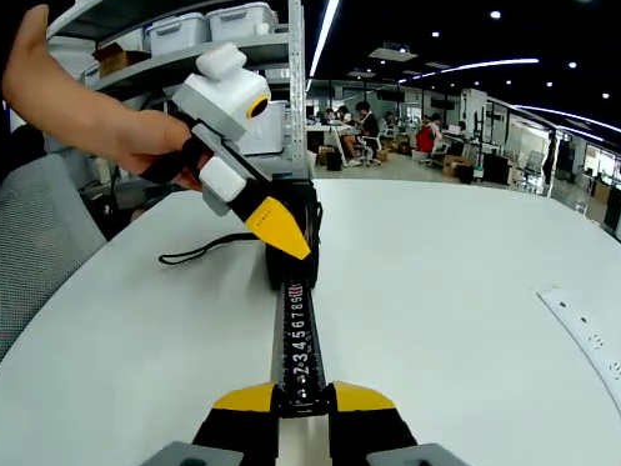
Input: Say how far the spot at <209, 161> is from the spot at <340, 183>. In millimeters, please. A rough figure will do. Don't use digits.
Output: four hundred four millimetres
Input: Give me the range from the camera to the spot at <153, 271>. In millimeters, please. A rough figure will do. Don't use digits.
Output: two hundred fifty-five millimetres
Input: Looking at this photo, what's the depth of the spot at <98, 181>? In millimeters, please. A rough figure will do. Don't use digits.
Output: one thousand one hundred forty-nine millimetres
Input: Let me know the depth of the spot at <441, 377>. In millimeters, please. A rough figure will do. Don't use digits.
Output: one hundred thirty-five millimetres
